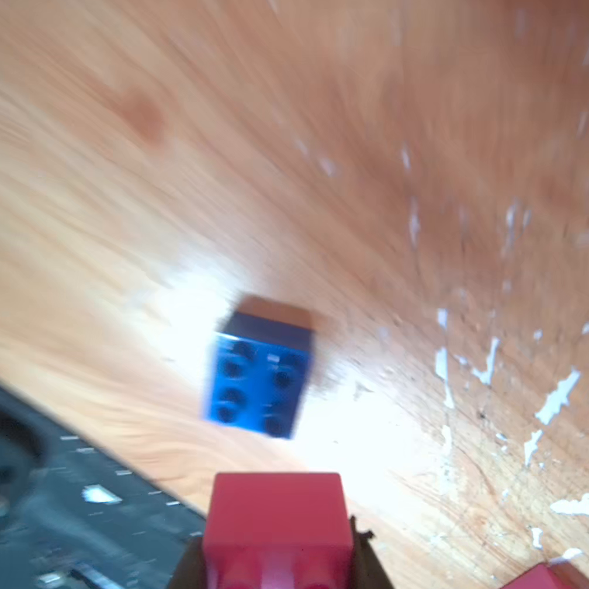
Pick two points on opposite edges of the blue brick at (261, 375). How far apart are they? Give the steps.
Actual size ~ 2.9 cm
Opposite edges: (215, 364), (303, 386)
Size in the image = sqrt((303 - 215)**2 + (386 - 364)**2) = 91 px
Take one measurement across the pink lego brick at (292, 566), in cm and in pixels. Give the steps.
Actual size ~ 2.9 cm
Opposite edges: (207, 566), (349, 566)
Size in the image = 349 - 207 = 142 px
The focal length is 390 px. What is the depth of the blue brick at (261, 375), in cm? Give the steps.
Distance = focal length * actual size / size in the image = 390 * 2.9 / 91 = 12.4 cm
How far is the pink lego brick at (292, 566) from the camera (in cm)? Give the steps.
Distance = focal length * actual size / size in the image = 390 * 2.9 / 142 = 8.0 cm
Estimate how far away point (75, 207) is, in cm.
13.2
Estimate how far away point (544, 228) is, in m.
0.120
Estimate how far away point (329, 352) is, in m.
0.141
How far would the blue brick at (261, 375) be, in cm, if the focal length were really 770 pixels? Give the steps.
Distance = focal length * actual size / size in the image = 770 * 2.9 / 91 = 24.5 cm
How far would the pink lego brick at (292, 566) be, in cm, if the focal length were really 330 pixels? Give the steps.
Distance = focal length * actual size / size in the image = 330 * 2.9 / 142 = 6.7 cm
